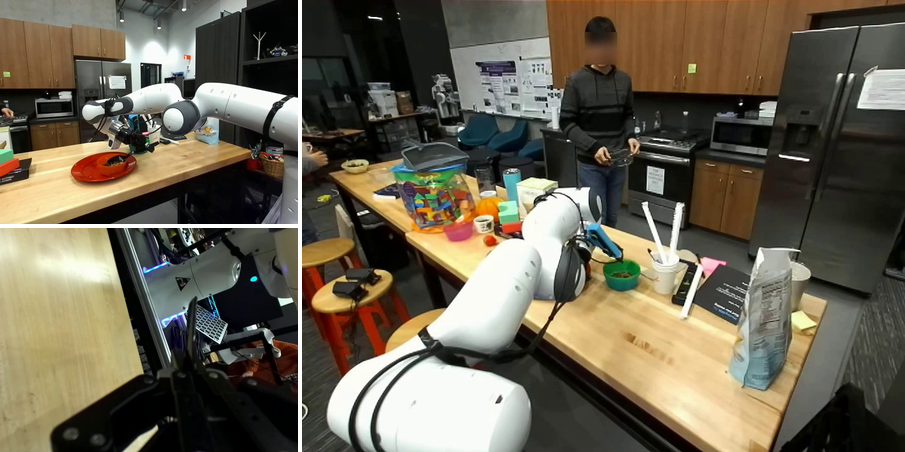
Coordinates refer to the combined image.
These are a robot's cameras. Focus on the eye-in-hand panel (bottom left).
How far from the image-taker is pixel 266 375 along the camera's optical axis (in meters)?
1.090

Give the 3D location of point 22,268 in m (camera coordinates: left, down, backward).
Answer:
(0.093, -0.053, -0.166)

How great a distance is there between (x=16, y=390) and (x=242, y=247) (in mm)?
529

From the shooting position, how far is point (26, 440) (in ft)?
0.423

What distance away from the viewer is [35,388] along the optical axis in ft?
0.475

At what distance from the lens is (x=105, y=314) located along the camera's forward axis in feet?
0.803

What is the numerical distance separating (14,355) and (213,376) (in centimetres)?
12.0

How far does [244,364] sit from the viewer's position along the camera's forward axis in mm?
1213

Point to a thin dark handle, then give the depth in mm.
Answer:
(192, 327), 156 mm

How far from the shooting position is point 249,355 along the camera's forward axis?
1075 millimetres

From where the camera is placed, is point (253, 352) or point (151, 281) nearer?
point (151, 281)

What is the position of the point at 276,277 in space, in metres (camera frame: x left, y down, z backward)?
(-0.296, -0.146, -0.538)

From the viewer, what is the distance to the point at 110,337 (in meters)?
0.239

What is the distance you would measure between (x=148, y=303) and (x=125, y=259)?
12.5cm

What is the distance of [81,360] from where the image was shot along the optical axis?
190 mm

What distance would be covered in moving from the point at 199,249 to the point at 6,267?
123.2cm

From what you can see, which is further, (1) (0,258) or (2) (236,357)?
(2) (236,357)

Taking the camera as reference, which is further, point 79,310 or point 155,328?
point 155,328
